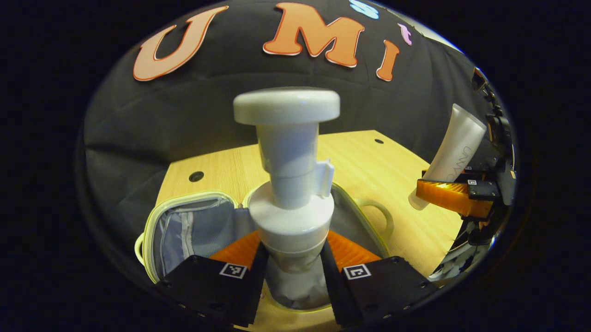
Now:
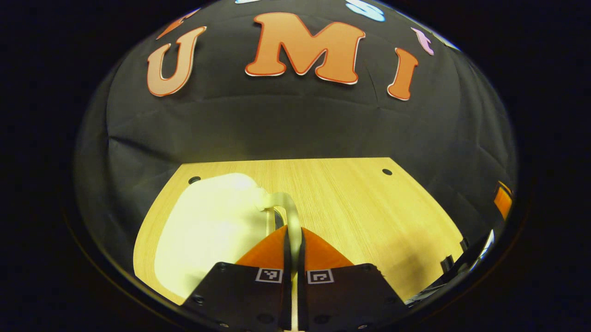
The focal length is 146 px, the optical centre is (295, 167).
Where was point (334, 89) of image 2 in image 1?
[338, 71]
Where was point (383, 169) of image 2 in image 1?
[375, 140]
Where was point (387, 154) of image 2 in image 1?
[373, 127]
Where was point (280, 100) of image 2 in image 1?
[289, 78]
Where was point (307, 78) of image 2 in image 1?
[317, 59]
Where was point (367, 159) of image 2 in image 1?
[359, 132]
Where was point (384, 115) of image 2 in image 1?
[374, 93]
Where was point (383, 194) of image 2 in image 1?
[387, 160]
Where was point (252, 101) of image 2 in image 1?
[261, 79]
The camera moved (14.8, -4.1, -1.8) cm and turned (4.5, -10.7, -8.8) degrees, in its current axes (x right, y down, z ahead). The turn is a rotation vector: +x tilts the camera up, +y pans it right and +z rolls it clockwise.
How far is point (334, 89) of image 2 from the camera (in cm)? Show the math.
In image 1: (338, 71)
Lens distortion: too large to triangulate
Depth by eye ≈ 41.3 cm
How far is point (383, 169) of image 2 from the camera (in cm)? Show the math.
In image 1: (375, 140)
Lens distortion: too large to triangulate
Depth by eye ≈ 59.7 cm
